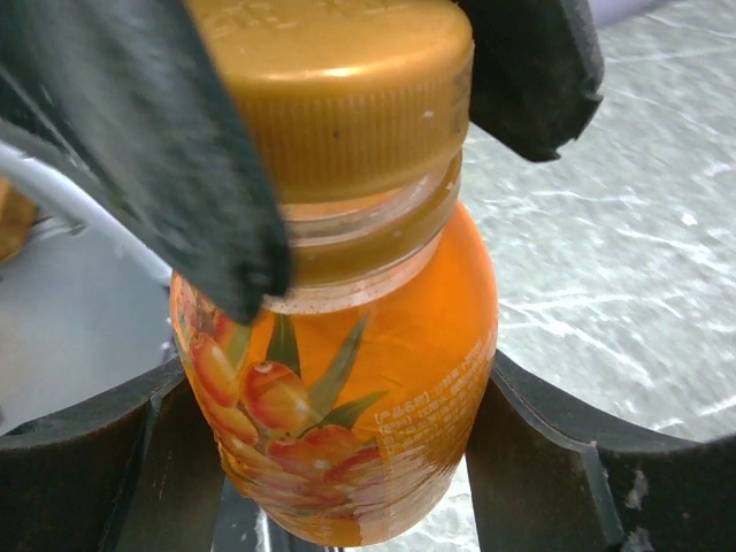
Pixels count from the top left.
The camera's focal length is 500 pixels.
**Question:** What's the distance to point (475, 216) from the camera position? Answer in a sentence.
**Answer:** Point (475, 216) is at a depth of 586 mm.

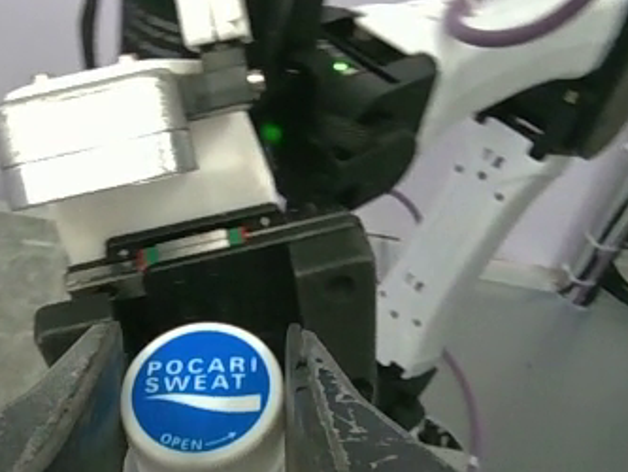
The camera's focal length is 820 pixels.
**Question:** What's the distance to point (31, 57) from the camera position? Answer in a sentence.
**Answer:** Point (31, 57) is at a depth of 812 mm.

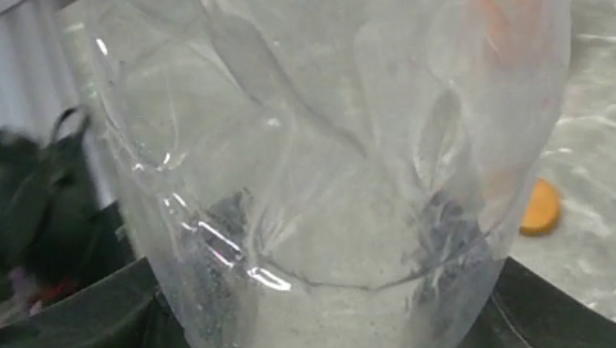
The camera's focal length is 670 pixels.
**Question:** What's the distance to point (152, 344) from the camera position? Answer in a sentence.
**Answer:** Point (152, 344) is at a depth of 85 mm.

